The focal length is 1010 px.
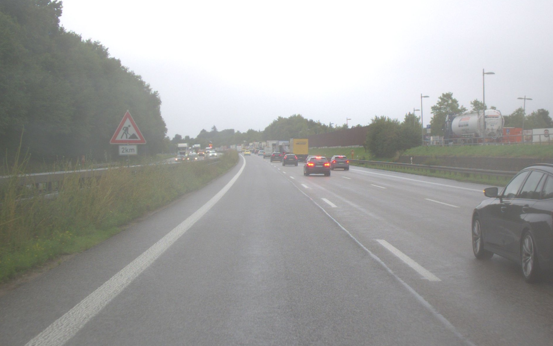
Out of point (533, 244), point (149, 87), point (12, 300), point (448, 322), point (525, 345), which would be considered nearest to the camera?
point (525, 345)

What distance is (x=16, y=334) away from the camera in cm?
856

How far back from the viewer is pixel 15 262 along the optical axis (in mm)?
12659

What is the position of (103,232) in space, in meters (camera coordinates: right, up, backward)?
(-3.28, -1.13, -19.11)

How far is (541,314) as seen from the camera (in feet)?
32.8

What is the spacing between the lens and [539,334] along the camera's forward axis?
8810 mm

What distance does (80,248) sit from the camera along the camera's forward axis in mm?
16151

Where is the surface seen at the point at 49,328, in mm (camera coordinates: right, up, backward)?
(-2030, -1374, -8984)

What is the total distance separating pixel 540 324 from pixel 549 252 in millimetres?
2440

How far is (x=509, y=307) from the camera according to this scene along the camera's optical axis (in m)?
10.4

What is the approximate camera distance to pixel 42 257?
13722 millimetres

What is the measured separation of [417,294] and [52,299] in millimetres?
3954

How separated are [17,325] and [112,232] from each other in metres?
10.6

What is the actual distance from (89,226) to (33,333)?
32.1 ft

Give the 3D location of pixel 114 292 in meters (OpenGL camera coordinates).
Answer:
(-1.80, -1.32, -11.16)

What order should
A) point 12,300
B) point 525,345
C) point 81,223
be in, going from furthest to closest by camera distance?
point 81,223
point 12,300
point 525,345

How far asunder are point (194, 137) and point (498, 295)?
21.8 meters

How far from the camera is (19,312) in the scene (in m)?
9.83

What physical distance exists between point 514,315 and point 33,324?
456 cm

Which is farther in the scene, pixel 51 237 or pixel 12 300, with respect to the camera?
pixel 51 237

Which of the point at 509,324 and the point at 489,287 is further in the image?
the point at 489,287

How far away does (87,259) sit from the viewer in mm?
14624

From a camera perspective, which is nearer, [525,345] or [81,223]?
[525,345]
